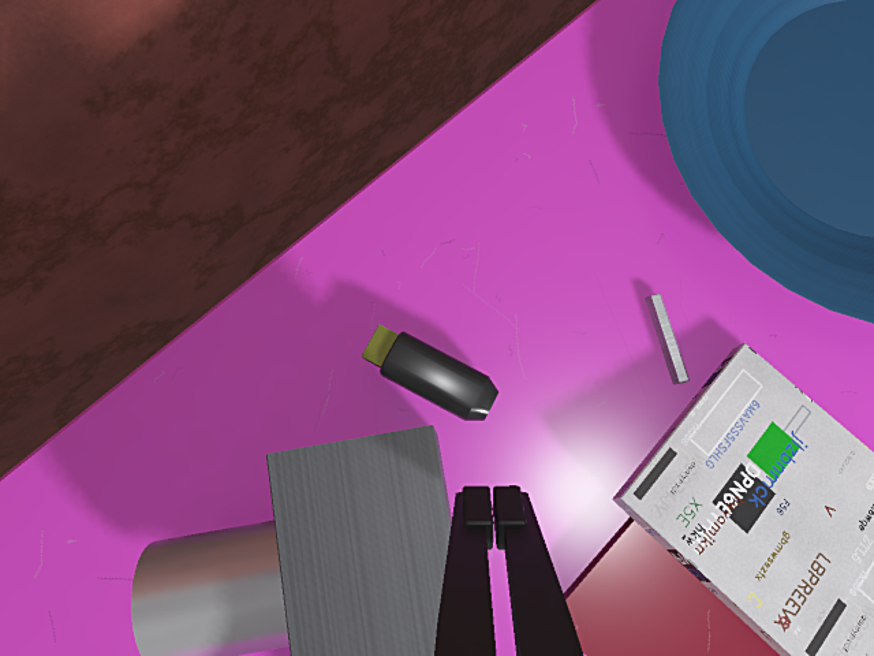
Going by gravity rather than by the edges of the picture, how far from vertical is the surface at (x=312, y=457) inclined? Around 90°.
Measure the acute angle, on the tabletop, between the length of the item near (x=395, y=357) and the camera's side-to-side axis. Around 28°.
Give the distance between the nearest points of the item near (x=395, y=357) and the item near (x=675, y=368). Around 6.5 cm.
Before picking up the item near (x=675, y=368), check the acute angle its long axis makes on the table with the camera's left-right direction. Around 75°.
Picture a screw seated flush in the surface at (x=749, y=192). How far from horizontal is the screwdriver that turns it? Around 65°.
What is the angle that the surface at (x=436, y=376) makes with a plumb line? Around 90°.
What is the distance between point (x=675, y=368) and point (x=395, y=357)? Around 10.5 cm.
